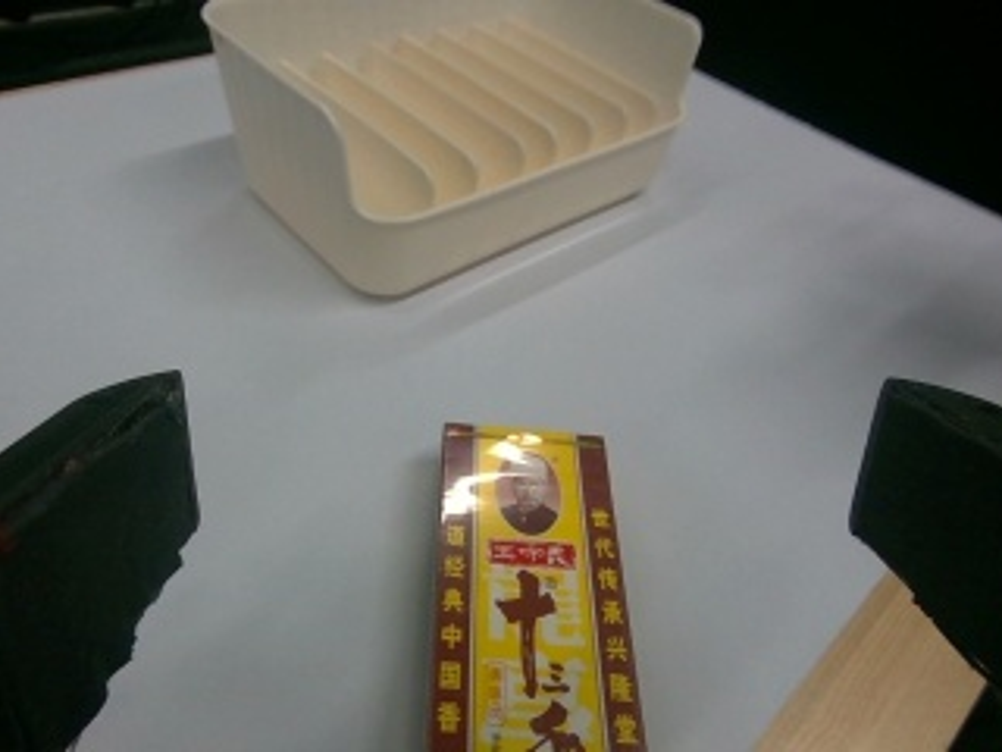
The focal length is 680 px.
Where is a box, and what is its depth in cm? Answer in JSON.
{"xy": [530, 681], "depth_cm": 18.7}
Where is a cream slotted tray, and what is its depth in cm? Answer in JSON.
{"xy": [452, 120], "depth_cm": 33.9}
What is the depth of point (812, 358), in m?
0.330
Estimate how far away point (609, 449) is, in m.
0.276
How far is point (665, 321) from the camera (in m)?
0.336
